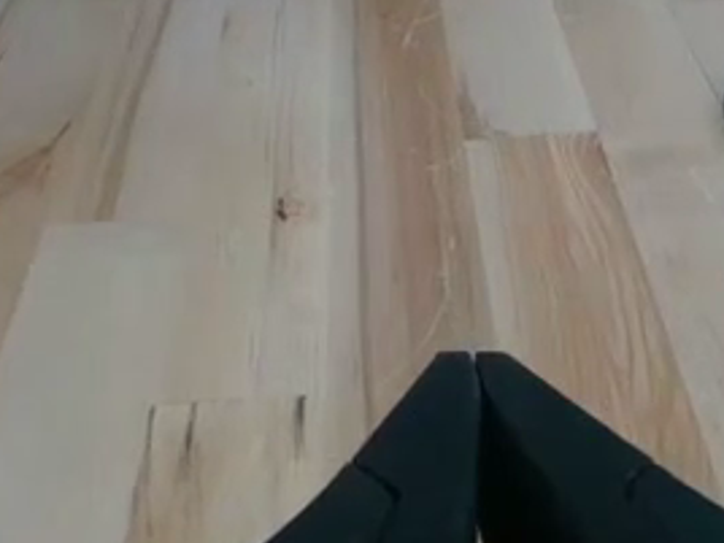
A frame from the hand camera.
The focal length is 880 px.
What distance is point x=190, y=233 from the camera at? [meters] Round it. 0.27 m
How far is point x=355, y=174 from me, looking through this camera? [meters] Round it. 0.28 m
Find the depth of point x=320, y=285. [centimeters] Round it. 24 cm
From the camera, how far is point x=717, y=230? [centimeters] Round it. 25 cm
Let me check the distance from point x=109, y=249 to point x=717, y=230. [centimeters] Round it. 18 cm
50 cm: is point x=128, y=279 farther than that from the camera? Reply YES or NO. NO
